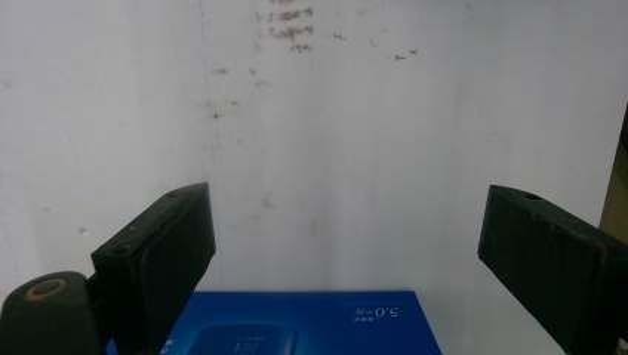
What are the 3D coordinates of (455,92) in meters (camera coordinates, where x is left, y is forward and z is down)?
(-0.100, 0.227, -0.061)

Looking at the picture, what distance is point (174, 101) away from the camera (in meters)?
0.234

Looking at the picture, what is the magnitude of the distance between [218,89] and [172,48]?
0.042 metres

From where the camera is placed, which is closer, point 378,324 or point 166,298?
point 166,298

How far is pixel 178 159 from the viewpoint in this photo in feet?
0.800

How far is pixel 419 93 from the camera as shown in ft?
0.747

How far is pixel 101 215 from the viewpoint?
0.257 m

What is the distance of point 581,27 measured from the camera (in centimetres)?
21.6

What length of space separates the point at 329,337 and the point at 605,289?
0.595 ft

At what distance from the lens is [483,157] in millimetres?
237

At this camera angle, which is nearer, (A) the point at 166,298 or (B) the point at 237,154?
(A) the point at 166,298

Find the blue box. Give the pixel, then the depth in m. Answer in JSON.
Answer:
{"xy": [296, 327], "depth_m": 0.224}

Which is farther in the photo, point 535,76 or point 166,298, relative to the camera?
point 535,76

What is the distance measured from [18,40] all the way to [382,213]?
0.292 metres

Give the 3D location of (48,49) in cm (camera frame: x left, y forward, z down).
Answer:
(19.0, 22.8, -9.2)

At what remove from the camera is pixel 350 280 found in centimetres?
26.3

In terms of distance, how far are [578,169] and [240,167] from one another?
25.2 cm

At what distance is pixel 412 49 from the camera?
22.1 cm
